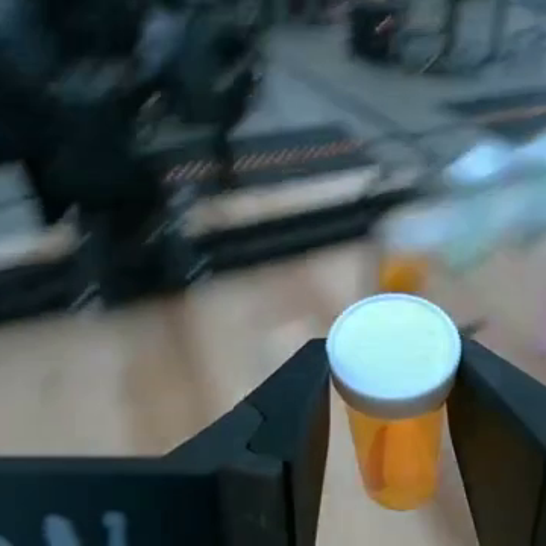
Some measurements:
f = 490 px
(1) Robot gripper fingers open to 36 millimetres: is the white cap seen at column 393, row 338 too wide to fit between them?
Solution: No.
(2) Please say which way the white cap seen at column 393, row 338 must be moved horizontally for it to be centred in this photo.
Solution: Left.
